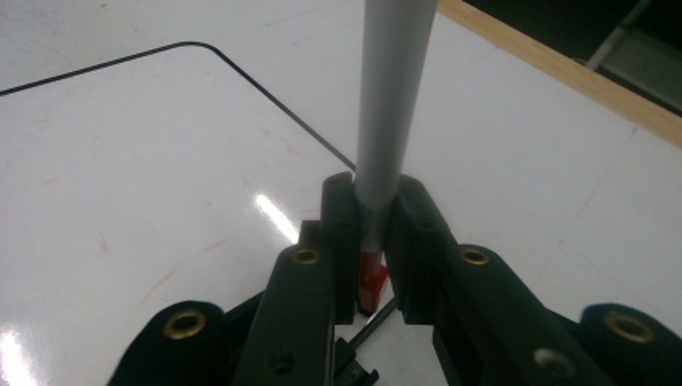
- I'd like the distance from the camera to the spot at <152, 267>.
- 0.133 metres
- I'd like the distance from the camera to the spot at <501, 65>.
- 0.278 metres
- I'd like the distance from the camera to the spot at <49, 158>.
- 0.155 metres
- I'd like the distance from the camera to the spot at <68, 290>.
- 0.123 metres
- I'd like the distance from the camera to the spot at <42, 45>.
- 0.206 metres
